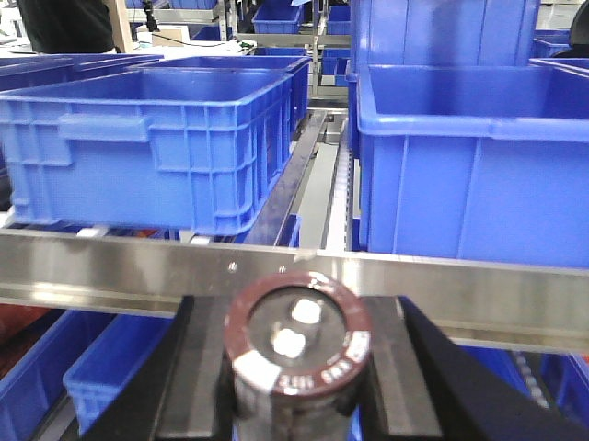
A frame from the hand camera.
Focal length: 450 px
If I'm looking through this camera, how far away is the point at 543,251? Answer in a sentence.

The distance between the lens and the point at 543,251 is 0.474 metres.

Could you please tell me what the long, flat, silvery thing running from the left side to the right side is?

It is a metal beam or rail.

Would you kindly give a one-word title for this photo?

Storage

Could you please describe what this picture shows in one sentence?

Several blue plastic bins sit on and around a metal frame, with a dark, shiny round object between two dark gripper fingers in the foreground.

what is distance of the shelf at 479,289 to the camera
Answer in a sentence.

The distance between the lens and the shelf at 479,289 is 0.479 metres.

